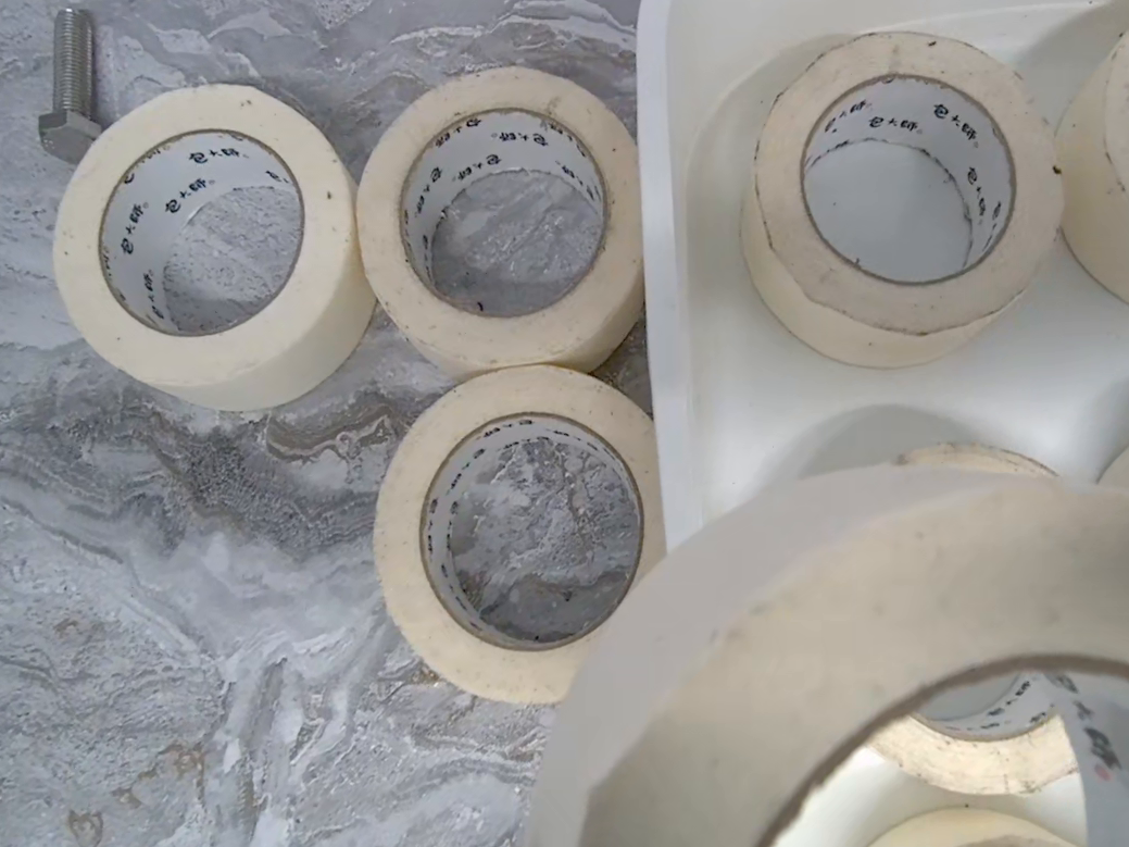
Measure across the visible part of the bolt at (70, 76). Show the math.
Physical size: about 6.9 cm
Opposite edges: (70, 8), (70, 161)
Apparent size = 161 - 8 = 153 px
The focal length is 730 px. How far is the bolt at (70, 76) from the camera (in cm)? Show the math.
Distance from the camera = focal length * physical size / apparent size = 730 * 6.9 / 153 = 32.9 cm
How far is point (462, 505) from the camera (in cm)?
29.8
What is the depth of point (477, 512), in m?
0.297
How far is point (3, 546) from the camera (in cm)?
29.8
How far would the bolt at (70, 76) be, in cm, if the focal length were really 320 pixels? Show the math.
Distance from the camera = focal length * physical size / apparent size = 320 * 6.9 / 153 = 14.4 cm
